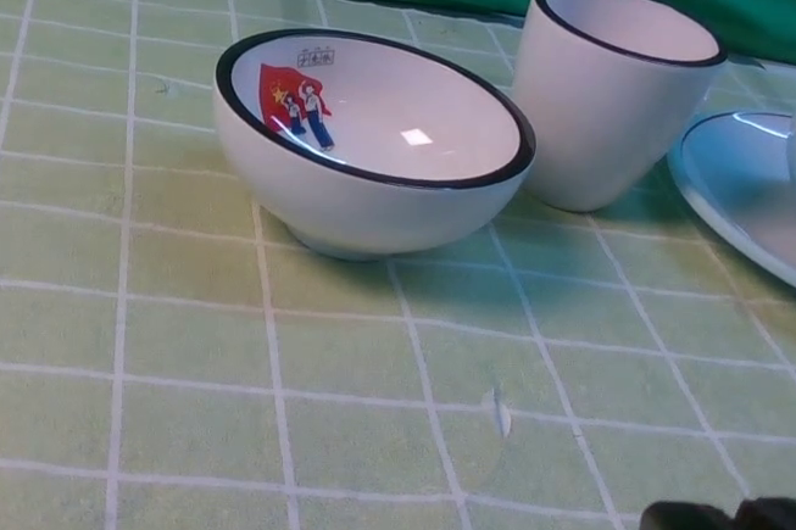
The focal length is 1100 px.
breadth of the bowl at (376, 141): 10.7cm
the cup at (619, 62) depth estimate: 39.7cm
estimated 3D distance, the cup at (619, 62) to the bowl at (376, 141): 9.3cm
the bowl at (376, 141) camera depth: 42.5cm
